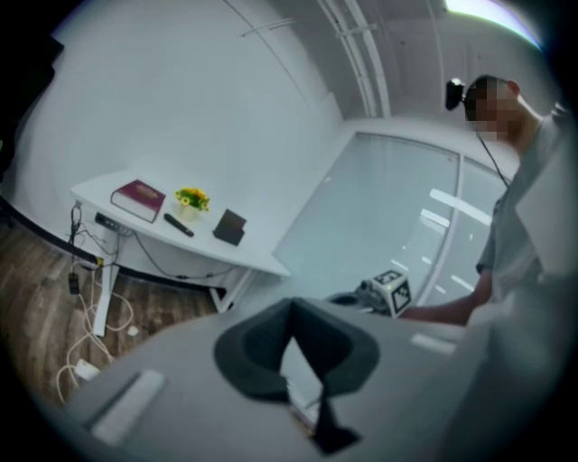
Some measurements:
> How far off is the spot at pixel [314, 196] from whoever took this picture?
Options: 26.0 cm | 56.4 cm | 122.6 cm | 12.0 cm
122.6 cm
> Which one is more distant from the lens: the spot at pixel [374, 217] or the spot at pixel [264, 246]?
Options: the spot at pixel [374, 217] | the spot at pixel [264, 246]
the spot at pixel [264, 246]
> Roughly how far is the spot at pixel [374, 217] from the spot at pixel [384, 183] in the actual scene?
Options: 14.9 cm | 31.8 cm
31.8 cm
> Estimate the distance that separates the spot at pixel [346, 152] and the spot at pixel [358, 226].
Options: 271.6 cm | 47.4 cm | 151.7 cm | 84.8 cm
84.8 cm
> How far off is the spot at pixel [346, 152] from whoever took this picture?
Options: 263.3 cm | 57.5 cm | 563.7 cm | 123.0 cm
123.0 cm
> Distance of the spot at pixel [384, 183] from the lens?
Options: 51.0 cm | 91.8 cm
91.8 cm
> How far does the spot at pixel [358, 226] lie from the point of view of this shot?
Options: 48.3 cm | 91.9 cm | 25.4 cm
91.9 cm
